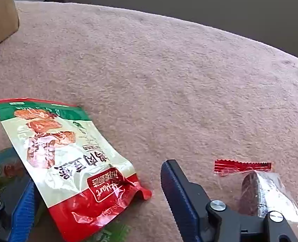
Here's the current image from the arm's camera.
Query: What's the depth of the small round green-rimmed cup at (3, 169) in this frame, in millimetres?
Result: 110 millimetres.
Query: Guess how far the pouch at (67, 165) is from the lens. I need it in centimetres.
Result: 10.4 centimetres.
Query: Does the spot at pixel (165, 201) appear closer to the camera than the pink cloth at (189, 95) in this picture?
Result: Yes.
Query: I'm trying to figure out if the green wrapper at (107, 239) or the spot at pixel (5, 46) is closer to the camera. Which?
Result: The green wrapper at (107, 239).
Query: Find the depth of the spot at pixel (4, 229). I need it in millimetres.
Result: 60 millimetres.
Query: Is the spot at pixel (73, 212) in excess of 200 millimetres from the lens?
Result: No.
